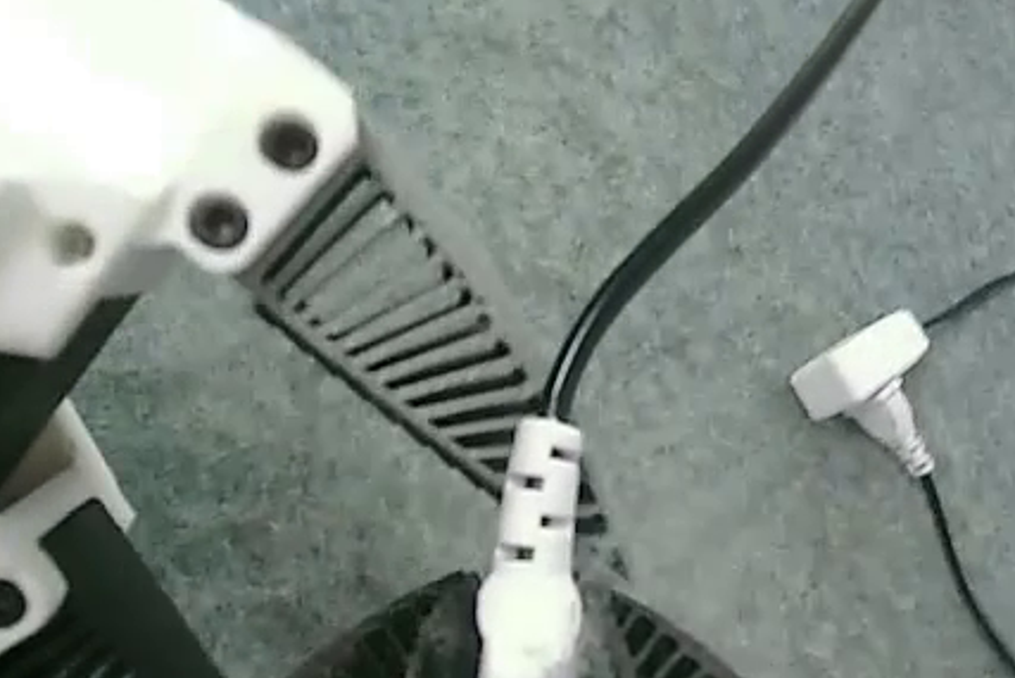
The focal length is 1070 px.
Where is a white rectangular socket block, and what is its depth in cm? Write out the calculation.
Pixel: (847, 377)
Edges: (802, 401), (923, 328)
Size in the image = √((923 − 802)² + (401 − 328)²) = 141 px
True size ≈ 5.3 cm
Distance from the camera = focal length × true size / size in the image = 1070 × 5.3 / 141 = 40.2 cm
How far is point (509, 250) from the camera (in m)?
0.377
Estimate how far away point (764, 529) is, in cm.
38.3
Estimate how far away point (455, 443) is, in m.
0.153
